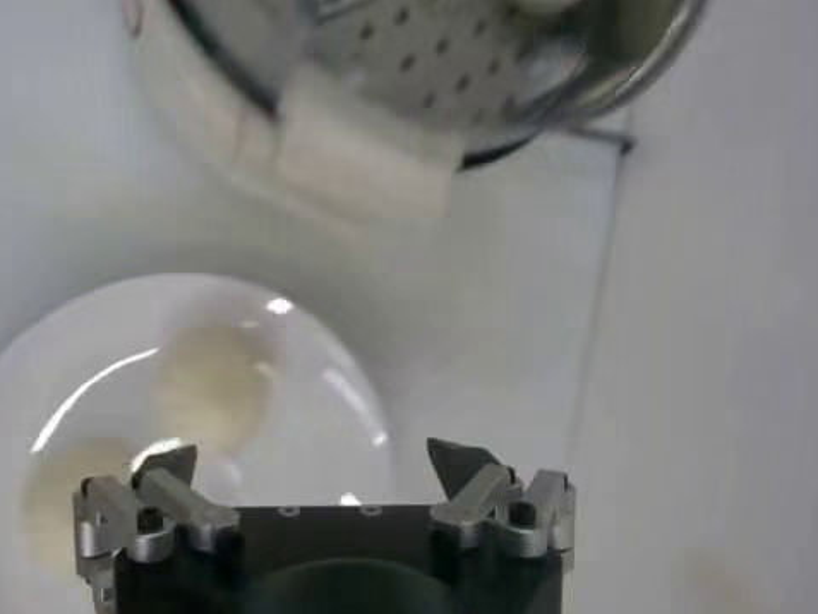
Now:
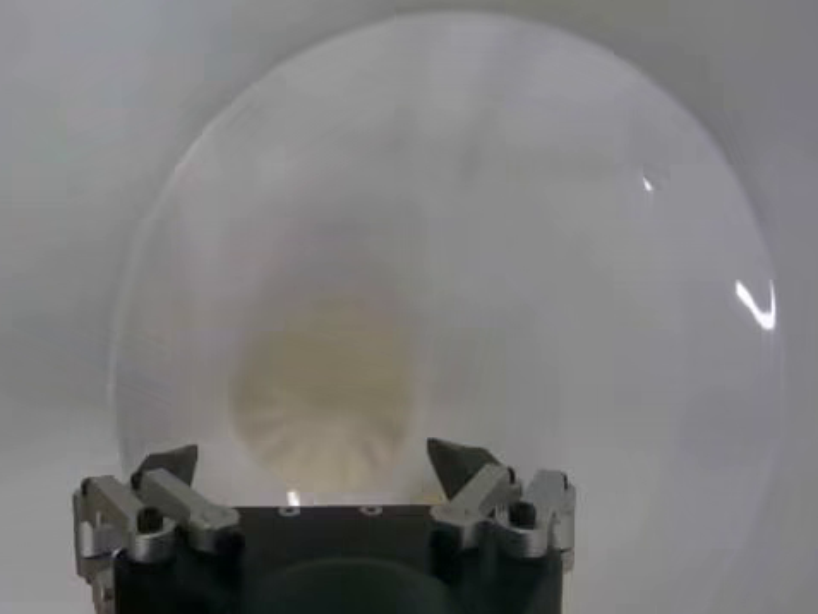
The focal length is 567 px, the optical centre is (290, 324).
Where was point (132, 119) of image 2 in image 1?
out of view
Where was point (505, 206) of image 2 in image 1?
[215, 395]
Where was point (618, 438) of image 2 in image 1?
hidden
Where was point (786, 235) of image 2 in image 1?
[400, 426]
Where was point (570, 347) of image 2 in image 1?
[249, 487]
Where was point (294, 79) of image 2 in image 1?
[80, 310]
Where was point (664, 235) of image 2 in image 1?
[316, 423]
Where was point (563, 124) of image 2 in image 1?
[256, 350]
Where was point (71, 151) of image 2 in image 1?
out of view
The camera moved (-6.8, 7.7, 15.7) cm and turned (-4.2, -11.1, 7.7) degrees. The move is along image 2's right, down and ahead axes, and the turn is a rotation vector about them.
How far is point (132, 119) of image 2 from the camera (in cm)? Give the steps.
Same point in image 1: out of view, so can't triangulate
Depth by eye ≈ 24.0 cm
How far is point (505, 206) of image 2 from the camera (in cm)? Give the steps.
Same point in image 1: (215, 395)
Lens distortion: small
Without the rotation = (215, 395) rotated by (4.2, 11.1, -7.7) degrees = (332, 355)
Disparity in x = 332 − 505 = -173 px
Pixels from centre = 332 − 290 = 42 px
Depth = (focal length × move right − pixels from centre × move ahead) / disparity = (567 × (-6.8) − 42 × 15.7) / (-173) = (-3855.6 − 659.4) / (-173) = -4515 / (-173) = 26.1 cm
